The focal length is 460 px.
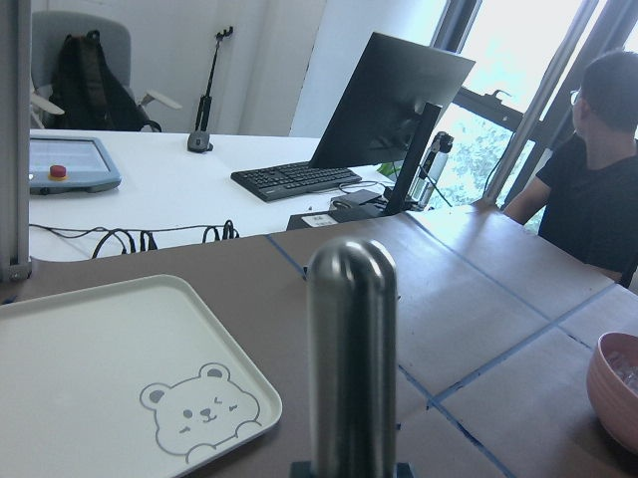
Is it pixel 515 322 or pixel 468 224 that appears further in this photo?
pixel 468 224

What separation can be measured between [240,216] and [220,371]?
0.587m

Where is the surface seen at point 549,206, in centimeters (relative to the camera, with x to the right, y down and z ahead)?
(69.3, -10.6, 139.5)

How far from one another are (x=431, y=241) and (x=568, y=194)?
1.938 feet

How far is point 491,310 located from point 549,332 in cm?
10.8

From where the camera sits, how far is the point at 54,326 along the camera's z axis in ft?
1.677

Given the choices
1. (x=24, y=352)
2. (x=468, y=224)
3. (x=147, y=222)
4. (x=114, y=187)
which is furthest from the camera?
(x=468, y=224)

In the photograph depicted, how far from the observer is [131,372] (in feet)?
1.603

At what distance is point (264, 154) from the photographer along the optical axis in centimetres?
146.4

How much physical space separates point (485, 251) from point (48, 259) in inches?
34.49

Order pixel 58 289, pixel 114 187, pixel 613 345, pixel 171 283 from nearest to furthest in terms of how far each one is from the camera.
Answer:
pixel 58 289, pixel 171 283, pixel 613 345, pixel 114 187

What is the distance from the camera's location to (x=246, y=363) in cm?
54.0

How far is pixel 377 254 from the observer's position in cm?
10.5

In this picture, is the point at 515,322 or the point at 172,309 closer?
the point at 172,309

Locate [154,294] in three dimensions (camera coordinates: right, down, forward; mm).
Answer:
(-216, 69, 604)

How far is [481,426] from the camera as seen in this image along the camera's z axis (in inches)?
22.54

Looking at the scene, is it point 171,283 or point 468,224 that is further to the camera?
point 468,224

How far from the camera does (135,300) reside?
23.01 inches

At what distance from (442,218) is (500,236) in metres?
0.158

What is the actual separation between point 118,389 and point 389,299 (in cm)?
44.7

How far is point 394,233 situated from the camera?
99.6 cm

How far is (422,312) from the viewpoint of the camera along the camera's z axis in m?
0.760

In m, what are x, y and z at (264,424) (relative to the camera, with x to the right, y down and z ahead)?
(-0.057, 0.190, 0.481)
